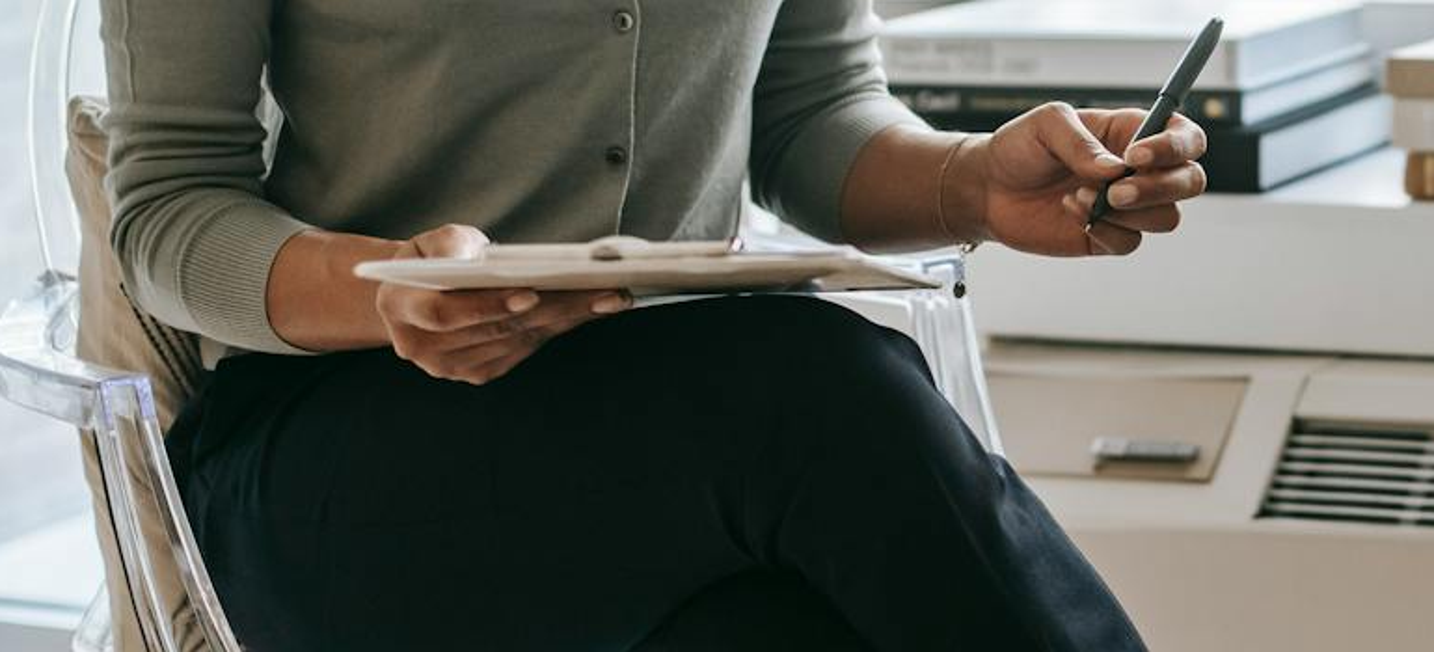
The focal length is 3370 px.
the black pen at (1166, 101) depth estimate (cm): 182
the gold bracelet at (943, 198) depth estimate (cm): 195
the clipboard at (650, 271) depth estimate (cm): 154
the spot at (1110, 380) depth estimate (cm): 238
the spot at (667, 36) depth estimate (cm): 189
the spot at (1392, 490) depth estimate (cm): 226
